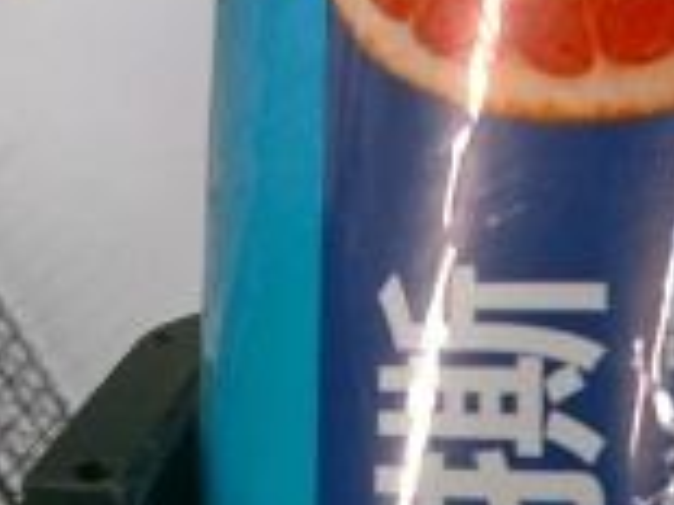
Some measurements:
depth from camera for point (167,411)
It's about 3.1 in away.
what's the real distance point (128,280) to the tube seen at (550,319)
Estimated: 11.5 in.
Report the depth value at the tube seen at (550,319).
2.4 in.
Identify whichever of point (558,137) and point (128,280) lies farther from the camera.
Point (128,280) is the farther one.
How much distance separates the camera from point (67,202)?
14.2 in from the camera.
If you stretched a string from point (315,198) straight to point (167,411), how long would it be?
roughly 1.0 in
depth of point (171,37)
Approximately 14.4 in.
From this vantage point, how far off is point (258,280)?
Maybe 2.8 in.
